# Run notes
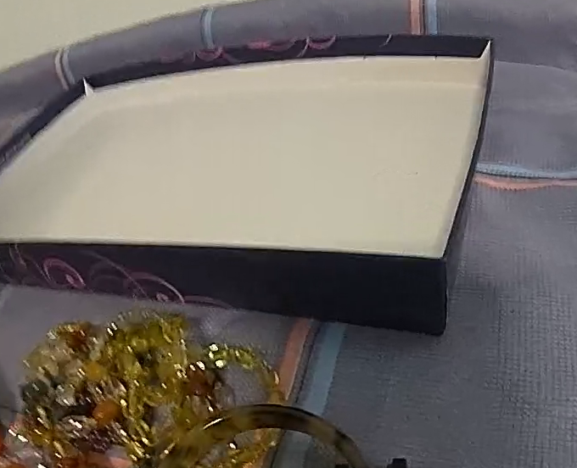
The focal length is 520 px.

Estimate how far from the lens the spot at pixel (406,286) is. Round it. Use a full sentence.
In camera coordinates, the spot at pixel (406,286) has a depth of 6 inches.
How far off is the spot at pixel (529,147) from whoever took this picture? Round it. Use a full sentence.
Measured from the camera, the spot at pixel (529,147) is 9 inches away.
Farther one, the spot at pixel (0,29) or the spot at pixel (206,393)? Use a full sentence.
As for the spot at pixel (0,29) and the spot at pixel (206,393), the farther away is the spot at pixel (0,29).
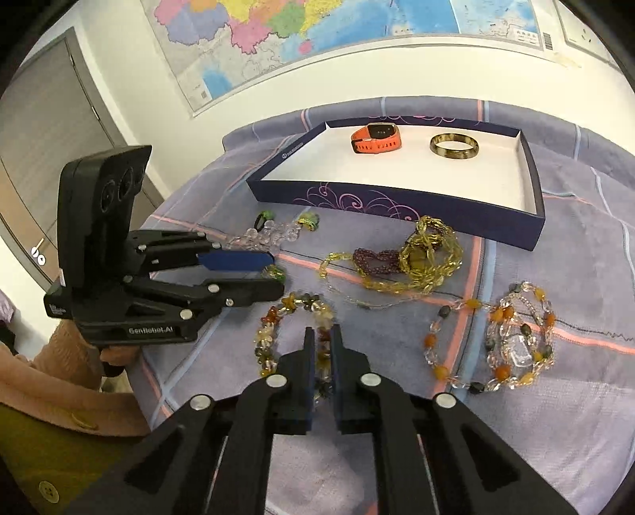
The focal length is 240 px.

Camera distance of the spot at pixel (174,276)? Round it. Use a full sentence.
The estimated depth of the spot at pixel (174,276) from the camera is 10 inches.
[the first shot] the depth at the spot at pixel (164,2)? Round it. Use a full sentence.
The estimated depth of the spot at pixel (164,2) from the camera is 17 inches.
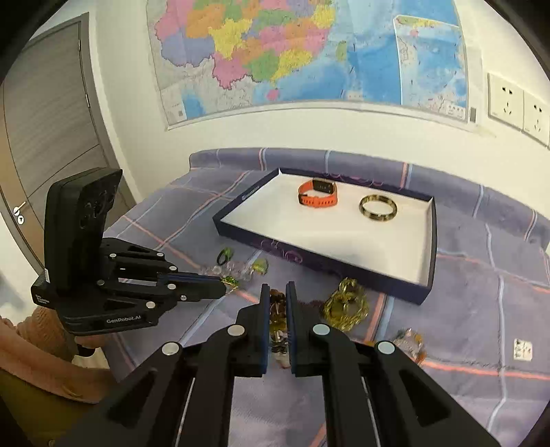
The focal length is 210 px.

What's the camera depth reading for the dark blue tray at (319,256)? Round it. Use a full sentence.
The dark blue tray at (319,256) appears at a camera distance of 9 inches.
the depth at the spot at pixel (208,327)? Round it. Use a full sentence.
The camera sees the spot at pixel (208,327) at a depth of 8 inches.
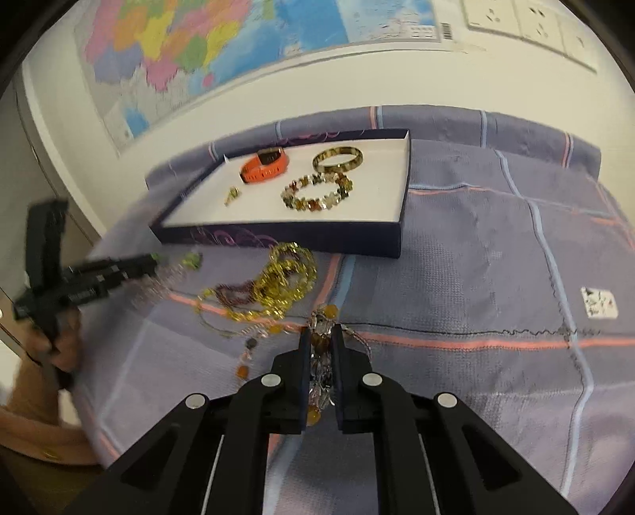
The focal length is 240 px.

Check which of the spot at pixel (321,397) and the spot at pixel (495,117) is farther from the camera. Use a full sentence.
Between the spot at pixel (321,397) and the spot at pixel (495,117), the more distant from the lens is the spot at pixel (495,117).
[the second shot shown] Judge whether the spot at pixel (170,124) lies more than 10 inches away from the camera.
yep
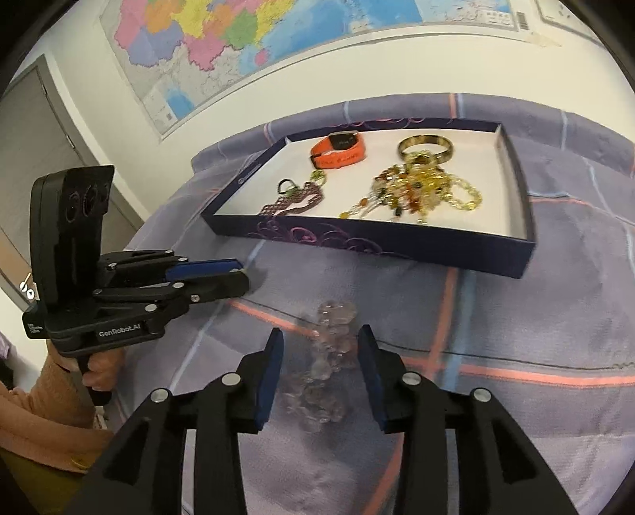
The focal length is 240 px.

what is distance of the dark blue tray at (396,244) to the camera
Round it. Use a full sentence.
The estimated depth of the dark blue tray at (396,244) from the camera is 6 inches.
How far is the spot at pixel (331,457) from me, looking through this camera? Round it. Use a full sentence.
Seen from the camera, the spot at pixel (331,457) lies at a depth of 4 inches.
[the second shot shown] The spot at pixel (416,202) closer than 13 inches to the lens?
yep
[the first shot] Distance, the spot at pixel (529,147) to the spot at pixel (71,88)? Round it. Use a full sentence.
The direct distance between the spot at pixel (529,147) and the spot at pixel (71,88) works out to 13 inches.
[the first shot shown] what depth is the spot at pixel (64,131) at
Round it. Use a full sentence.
The spot at pixel (64,131) sits 14 inches from the camera.
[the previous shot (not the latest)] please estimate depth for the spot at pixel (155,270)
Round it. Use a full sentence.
The z-distance from the camera to the spot at pixel (155,270) is 9 inches.
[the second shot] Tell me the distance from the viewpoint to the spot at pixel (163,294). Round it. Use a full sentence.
By my estimate, the spot at pixel (163,294) is 5 inches from the camera.
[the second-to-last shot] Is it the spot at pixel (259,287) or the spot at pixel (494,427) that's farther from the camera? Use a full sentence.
Measured from the camera, the farther of the spot at pixel (259,287) and the spot at pixel (494,427) is the spot at pixel (259,287).
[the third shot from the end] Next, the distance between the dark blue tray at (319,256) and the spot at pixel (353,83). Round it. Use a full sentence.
Between the dark blue tray at (319,256) and the spot at pixel (353,83), the distance is 13 inches.
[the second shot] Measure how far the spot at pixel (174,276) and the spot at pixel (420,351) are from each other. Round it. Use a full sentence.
The actual distance between the spot at pixel (174,276) and the spot at pixel (420,351) is close to 10 inches.
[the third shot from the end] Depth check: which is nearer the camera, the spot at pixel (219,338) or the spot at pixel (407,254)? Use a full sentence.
In the depth comparison of the spot at pixel (219,338) and the spot at pixel (407,254), the closer one is the spot at pixel (219,338).
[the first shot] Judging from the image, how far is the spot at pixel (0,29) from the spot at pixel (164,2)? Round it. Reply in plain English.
Straight-line distance, the spot at pixel (0,29) to the spot at pixel (164,2): 9 inches.
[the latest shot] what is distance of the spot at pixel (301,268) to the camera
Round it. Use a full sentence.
The range from the camera to the spot at pixel (301,268) is 7 inches.
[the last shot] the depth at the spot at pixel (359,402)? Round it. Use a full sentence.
The z-distance from the camera to the spot at pixel (359,402) is 4 inches.
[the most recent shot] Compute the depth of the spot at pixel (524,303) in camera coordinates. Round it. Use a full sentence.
From where the picture was taken, the spot at pixel (524,303) is about 4 inches away.
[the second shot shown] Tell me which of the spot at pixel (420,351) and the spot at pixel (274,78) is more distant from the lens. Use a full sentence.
Between the spot at pixel (274,78) and the spot at pixel (420,351), the one that lies farther from the camera is the spot at pixel (274,78).
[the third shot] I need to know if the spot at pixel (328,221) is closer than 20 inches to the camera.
yep
